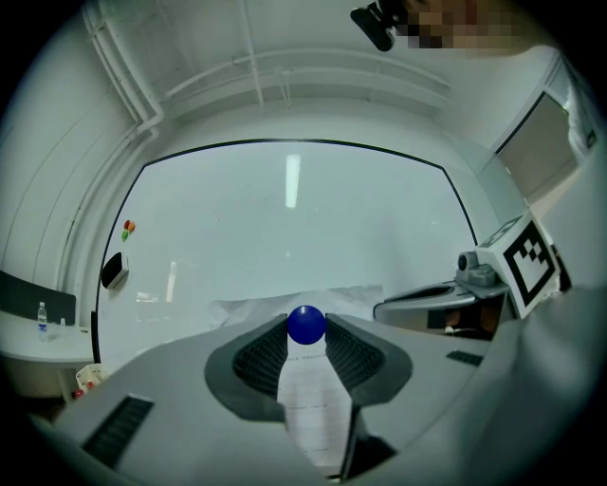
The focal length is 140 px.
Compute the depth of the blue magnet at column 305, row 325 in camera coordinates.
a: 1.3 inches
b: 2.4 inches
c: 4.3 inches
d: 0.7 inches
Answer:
c
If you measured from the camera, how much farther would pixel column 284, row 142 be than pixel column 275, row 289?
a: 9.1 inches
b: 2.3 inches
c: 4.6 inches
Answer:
c
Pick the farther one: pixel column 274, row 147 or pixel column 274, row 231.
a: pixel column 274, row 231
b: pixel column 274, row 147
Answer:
b
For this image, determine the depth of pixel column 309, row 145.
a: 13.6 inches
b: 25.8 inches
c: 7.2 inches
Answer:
a
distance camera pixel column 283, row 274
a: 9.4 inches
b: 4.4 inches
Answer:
a
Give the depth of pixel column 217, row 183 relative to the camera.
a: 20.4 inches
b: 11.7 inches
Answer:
b
